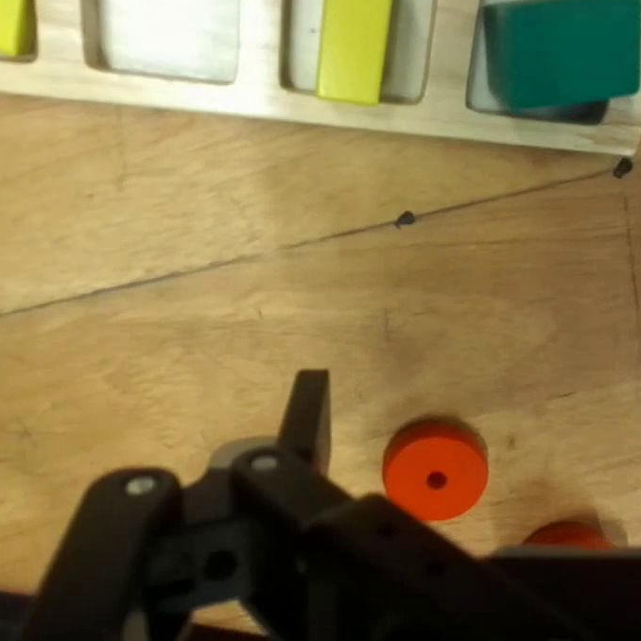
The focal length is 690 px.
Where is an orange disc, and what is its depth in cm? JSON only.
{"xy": [437, 467], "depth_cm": 23.7}
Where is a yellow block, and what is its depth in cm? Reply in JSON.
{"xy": [357, 6], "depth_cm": 16.5}
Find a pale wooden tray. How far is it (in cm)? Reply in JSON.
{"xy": [63, 75], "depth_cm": 18.3}
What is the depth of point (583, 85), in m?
0.163
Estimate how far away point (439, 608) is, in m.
0.077
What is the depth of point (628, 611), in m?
0.086
